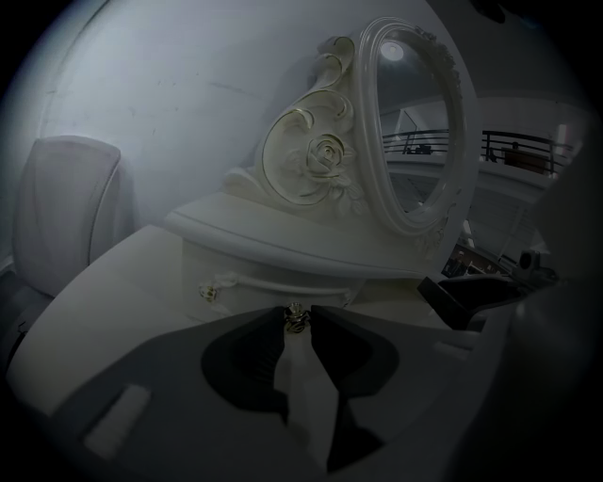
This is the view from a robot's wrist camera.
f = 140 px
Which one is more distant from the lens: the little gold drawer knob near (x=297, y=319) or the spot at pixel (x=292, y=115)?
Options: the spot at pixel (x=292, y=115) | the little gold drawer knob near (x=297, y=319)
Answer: the spot at pixel (x=292, y=115)
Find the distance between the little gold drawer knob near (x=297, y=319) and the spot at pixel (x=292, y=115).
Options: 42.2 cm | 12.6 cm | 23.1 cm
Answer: 23.1 cm
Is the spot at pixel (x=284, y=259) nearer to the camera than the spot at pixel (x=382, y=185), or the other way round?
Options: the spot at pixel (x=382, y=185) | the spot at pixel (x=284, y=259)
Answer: the spot at pixel (x=284, y=259)
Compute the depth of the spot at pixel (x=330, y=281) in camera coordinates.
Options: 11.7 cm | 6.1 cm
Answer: 11.7 cm
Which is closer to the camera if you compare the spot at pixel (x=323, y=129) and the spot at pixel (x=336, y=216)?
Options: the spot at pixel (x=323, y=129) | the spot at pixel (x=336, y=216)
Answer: the spot at pixel (x=323, y=129)
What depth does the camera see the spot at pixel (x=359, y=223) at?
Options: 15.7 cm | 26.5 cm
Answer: 26.5 cm
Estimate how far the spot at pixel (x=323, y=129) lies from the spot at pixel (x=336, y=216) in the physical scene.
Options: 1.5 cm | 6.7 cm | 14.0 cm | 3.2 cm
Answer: 14.0 cm
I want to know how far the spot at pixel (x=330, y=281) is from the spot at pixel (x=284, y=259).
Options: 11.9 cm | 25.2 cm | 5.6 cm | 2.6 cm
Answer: 5.6 cm
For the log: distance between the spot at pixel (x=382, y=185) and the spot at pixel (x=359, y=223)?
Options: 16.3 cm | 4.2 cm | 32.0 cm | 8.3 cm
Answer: 8.3 cm
